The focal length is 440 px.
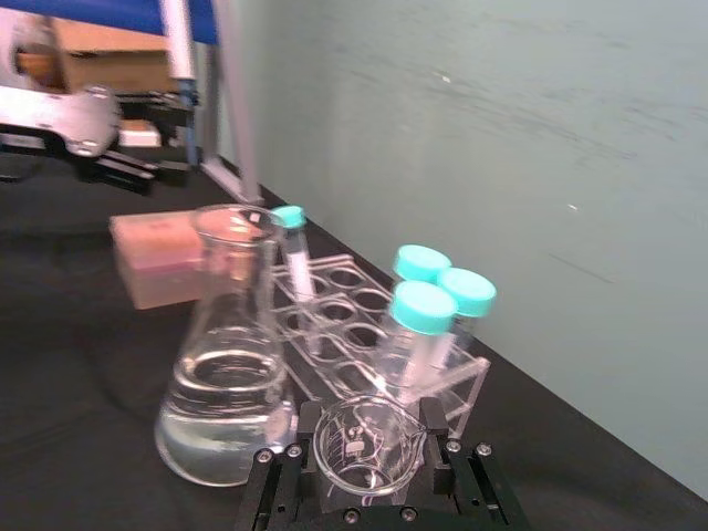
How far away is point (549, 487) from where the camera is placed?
0.290 m

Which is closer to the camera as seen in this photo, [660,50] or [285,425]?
[285,425]

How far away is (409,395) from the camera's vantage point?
0.242 m

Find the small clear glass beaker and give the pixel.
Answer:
[368, 447]

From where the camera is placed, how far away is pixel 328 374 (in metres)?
0.311

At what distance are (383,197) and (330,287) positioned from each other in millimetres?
695

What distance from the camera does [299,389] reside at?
0.327 metres

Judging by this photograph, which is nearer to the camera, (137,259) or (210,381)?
(210,381)

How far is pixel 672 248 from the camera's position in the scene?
59.4cm

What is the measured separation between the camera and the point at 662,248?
60.3 cm

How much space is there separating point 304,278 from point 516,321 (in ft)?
1.981

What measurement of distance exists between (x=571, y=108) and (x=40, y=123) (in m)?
0.675

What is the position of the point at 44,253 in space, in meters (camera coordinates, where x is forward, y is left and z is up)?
(0.421, 0.300, 0.013)

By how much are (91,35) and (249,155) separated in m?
1.354

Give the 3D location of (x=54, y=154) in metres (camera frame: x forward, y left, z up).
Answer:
(0.310, 0.214, 0.081)

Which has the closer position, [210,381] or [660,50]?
[210,381]

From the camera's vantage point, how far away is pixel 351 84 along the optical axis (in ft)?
3.400

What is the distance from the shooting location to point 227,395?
0.761ft
